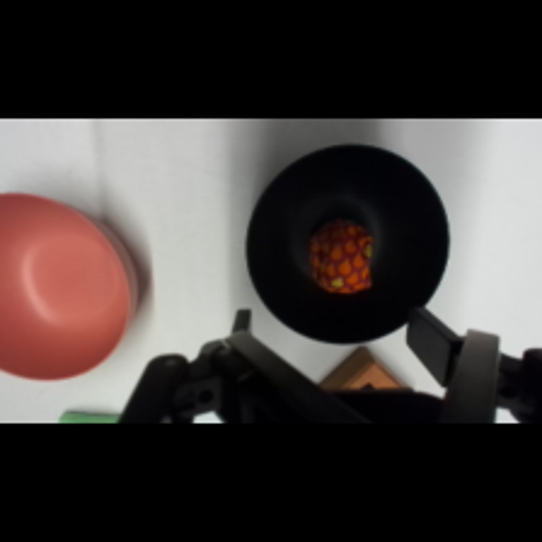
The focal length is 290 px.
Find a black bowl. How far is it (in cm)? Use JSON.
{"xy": [281, 211], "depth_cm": 29.6}
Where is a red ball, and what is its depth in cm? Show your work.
Location: (342, 255)
Edge pixels: (341, 218), (341, 293)
Apparent size = 293 - 218 = 75 px
Real size ≈ 7.5 cm
Depth = focal length * real size / apparent size = 290 * 7.5 / 75 = 29.0 cm
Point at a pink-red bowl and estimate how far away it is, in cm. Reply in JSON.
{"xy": [54, 296], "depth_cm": 32.3}
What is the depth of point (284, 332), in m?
0.337
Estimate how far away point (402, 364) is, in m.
0.345
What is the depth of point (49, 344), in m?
0.310
